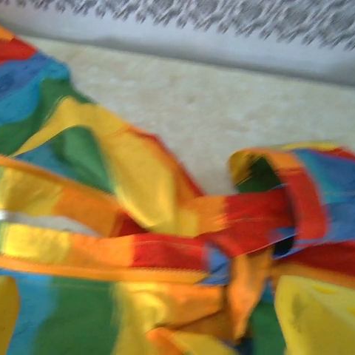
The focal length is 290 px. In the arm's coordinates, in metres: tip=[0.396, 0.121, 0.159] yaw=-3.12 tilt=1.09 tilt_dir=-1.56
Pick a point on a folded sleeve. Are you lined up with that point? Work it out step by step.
Folded sleeve: at (300, 207)
Where the gripper would land, going straight down: (142, 345)
Offset right in the picture: about 0.106 m
Offset up in the picture: about 0.074 m
Picture right, in the arm's axes = (cos(yaw), sin(yaw)) = (cos(-3.12), sin(-3.12)) = (-1.000, -0.022)
Picture up, in the arm's axes = (-sin(yaw), cos(yaw)) = (0.022, -1.000)
Move = offset right * picture right + offset up * picture up = 0.106 * (-1.000, -0.022) + 0.074 * (0.022, -1.000) = (-0.104, -0.076) m
Target = tip + move = (0.396, 0.121) + (-0.104, -0.076) = (0.292, 0.045) m
Distance to move = sqrt((-0.104)^2 + (-0.076)^2) = 0.129 m
Lined up (within 0.02 m)? 0.129 >= 0.02, so no
